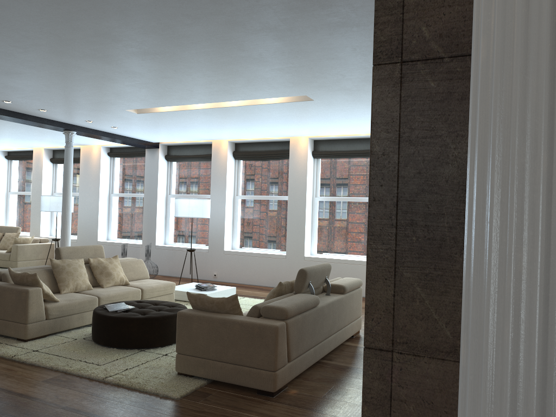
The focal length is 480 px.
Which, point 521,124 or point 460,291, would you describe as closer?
point 521,124

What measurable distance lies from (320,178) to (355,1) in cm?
639

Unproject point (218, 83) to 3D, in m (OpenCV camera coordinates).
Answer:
(-0.70, -1.47, 5.68)

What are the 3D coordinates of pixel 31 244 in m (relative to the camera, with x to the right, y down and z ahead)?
(-5.71, 0.84, 11.17)

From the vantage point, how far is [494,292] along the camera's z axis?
415 mm

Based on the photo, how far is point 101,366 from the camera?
14.7 ft

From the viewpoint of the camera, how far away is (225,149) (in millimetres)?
10259

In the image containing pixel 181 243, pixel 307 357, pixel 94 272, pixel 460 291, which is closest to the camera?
pixel 460 291

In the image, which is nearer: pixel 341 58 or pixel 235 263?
pixel 341 58

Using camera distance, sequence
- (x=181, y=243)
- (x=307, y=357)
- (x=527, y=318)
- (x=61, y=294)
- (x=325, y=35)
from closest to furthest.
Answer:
(x=527, y=318)
(x=325, y=35)
(x=307, y=357)
(x=61, y=294)
(x=181, y=243)

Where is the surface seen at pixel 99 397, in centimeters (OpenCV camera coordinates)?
(-140, 148, 377)

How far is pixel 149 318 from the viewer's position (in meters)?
5.06

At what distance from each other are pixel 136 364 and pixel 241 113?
13.5 ft

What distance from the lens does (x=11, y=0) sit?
11.7ft

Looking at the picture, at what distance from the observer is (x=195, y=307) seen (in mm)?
4373

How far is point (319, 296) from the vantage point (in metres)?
5.35

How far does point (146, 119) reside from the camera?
26.4 ft

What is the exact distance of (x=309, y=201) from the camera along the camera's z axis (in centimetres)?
959

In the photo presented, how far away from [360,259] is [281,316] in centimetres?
522

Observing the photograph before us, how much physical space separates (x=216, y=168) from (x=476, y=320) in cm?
1006

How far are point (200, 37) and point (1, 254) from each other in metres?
9.28

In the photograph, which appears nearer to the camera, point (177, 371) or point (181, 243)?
point (177, 371)

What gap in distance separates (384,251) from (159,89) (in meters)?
5.00
